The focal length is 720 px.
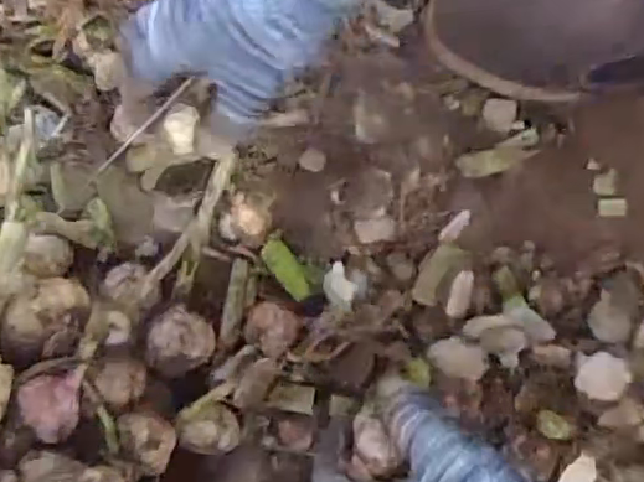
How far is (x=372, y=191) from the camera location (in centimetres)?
46.9

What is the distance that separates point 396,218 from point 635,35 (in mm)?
180

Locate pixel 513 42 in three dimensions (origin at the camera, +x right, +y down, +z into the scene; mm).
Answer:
(118, -124, 458)

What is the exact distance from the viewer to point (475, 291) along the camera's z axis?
0.46 meters

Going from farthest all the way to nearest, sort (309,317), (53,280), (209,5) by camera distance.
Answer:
(309,317) → (53,280) → (209,5)

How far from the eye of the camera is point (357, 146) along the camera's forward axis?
47.5 centimetres

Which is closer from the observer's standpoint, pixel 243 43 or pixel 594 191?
pixel 243 43

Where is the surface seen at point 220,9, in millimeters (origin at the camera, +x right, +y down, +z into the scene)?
(-49, -112, 337)

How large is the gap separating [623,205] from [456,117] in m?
0.12

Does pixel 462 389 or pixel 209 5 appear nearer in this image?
pixel 209 5

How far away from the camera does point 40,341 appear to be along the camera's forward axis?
0.38 m

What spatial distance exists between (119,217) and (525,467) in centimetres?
29.2

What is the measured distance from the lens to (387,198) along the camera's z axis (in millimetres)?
468

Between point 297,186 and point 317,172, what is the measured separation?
1.6 cm

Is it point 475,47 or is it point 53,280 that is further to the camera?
point 475,47

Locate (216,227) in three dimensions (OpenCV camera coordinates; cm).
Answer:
(-6.9, -0.9, 46.3)

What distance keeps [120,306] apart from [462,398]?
213 millimetres

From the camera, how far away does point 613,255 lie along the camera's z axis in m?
0.48

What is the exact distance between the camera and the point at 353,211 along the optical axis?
1.533ft

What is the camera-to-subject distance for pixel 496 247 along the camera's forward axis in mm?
480

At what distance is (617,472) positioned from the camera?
0.46 m

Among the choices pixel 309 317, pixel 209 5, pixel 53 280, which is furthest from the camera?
pixel 309 317

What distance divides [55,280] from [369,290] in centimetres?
19.2
